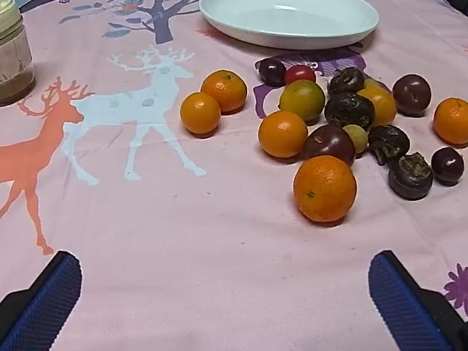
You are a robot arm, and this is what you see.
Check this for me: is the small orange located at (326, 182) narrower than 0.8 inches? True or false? false
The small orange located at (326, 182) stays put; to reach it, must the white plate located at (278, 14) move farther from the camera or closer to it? closer
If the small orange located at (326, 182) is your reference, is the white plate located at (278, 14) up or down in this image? up
